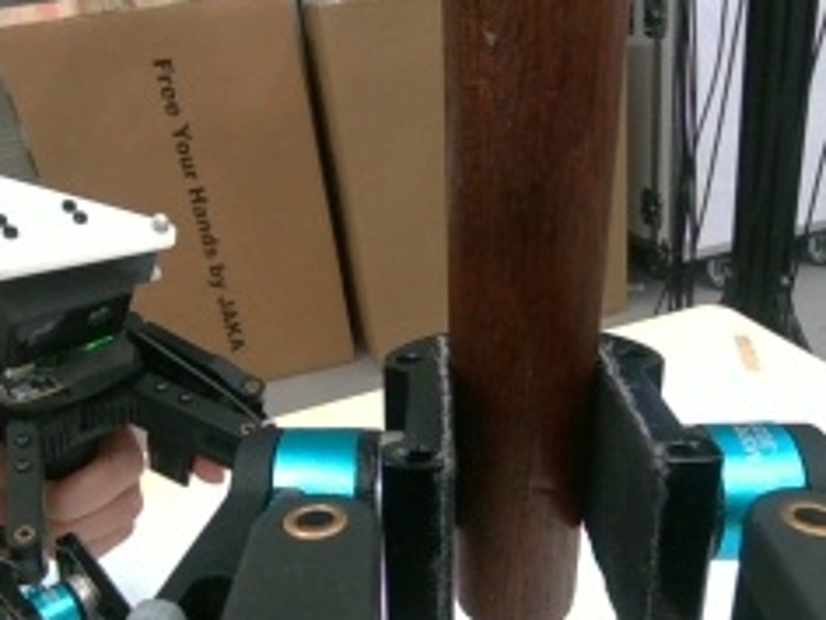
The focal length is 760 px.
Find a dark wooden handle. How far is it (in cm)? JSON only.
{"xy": [533, 1], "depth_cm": 7.4}
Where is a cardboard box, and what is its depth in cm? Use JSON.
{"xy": [155, 85], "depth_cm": 163.4}
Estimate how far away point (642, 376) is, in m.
0.092
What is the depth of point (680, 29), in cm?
121.4
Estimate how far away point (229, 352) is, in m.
1.942
